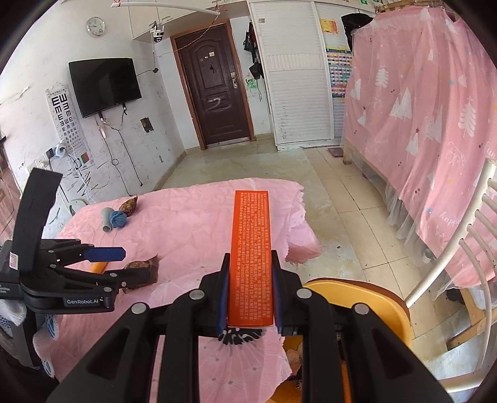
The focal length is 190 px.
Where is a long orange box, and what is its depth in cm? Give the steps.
Pixel: (250, 254)
Edge pixels: (230, 259), (271, 259)
Size in the image = 271 - 230 = 41 px
Physical size ≈ 2.4 cm
Depth = focal length * physical size / size in the image = 190 * 2.4 / 41 = 11.1 cm
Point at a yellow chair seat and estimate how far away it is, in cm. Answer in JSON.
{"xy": [357, 297], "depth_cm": 25.1}
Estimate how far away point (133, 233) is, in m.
0.277
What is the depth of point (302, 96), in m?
1.912
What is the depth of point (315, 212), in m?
1.358
